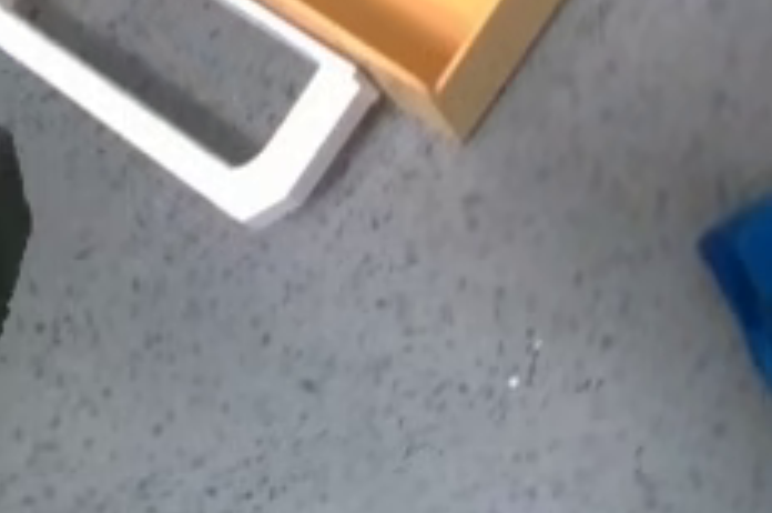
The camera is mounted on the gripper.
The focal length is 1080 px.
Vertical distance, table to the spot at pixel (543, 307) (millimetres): 0
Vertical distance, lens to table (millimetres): 334
